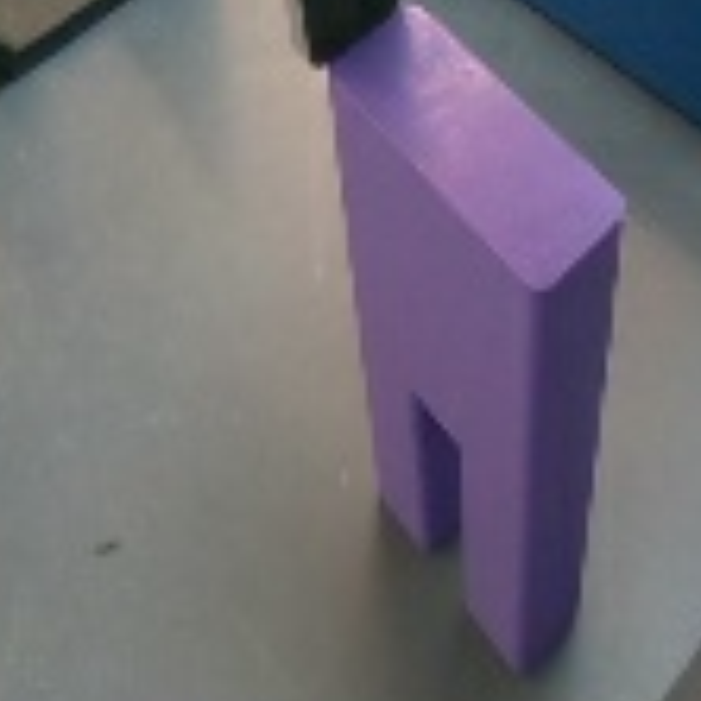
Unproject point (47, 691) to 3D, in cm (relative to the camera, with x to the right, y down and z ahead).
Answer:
(-6.8, 5.8, 23.2)

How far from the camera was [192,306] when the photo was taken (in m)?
0.281

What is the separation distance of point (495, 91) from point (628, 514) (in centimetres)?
10.6

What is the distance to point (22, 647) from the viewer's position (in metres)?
0.238

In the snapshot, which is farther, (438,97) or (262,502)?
(262,502)

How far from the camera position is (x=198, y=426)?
262mm

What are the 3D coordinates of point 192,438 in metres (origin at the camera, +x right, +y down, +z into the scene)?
(-0.040, 0.017, 0.260)

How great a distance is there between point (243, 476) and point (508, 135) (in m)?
0.120

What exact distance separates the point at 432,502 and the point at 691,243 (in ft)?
0.342

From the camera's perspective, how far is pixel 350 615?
23.2 centimetres

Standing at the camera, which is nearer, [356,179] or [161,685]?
[356,179]

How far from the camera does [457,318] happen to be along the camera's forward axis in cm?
16.6

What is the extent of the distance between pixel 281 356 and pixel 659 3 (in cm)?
13.6

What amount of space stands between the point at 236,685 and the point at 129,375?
0.076m

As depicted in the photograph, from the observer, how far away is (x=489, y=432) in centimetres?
17.5

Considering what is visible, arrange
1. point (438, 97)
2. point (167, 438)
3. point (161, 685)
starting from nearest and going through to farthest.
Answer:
1. point (438, 97)
2. point (161, 685)
3. point (167, 438)

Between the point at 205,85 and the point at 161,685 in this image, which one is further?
the point at 205,85

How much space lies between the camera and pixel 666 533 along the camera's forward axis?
231mm

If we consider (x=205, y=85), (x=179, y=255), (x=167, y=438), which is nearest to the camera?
(x=167, y=438)

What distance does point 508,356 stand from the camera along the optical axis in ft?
0.513

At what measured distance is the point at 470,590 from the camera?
0.221m

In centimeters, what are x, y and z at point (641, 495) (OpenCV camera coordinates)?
(7.2, 2.7, 23.7)

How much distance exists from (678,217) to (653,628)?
0.327ft
